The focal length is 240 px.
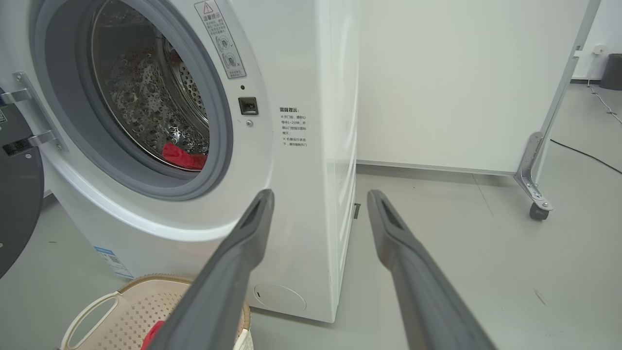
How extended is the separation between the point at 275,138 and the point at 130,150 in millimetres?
334

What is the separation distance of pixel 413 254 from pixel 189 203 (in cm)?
39.0

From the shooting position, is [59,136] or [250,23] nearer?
[250,23]

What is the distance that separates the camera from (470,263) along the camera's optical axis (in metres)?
0.599

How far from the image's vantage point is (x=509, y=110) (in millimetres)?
679

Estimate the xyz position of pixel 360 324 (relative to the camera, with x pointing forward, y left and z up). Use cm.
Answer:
(49.0, -10.2, -27.3)

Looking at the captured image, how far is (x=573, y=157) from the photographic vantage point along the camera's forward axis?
975 millimetres

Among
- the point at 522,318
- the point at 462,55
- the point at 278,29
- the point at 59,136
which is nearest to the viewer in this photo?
the point at 278,29

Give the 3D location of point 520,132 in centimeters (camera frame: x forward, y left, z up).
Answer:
(70.7, -63.8, 18.1)

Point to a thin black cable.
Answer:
(584, 153)

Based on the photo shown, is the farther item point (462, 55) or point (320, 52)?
point (462, 55)

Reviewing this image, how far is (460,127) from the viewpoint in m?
0.743

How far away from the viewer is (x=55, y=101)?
0.342 meters

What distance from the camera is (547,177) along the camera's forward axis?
2.876 feet

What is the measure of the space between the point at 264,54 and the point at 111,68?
41.5 cm

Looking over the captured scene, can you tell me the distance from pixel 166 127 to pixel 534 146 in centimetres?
107.8

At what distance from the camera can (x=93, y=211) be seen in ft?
1.452

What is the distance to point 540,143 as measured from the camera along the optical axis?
0.708m
